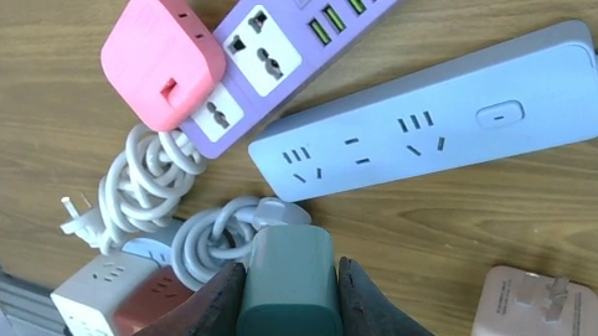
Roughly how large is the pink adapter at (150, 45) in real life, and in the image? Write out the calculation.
True span ≈ 5.8 cm
Edges: (122, 12), (199, 103)
Span in pixels = √((199 - 122)² + (103 - 12)²) = 119 px
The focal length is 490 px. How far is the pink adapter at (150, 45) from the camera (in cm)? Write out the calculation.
Distance from the camera = focal length · true span / span in pixels = 490 · 5.8 / 119 = 23.9 cm
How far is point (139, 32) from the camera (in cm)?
24.5
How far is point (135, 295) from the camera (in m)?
0.351
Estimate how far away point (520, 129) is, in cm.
20.6
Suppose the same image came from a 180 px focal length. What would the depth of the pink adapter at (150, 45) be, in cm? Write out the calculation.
Distance from the camera = focal length · true span / span in pixels = 180 · 5.8 / 119 = 8.8 cm
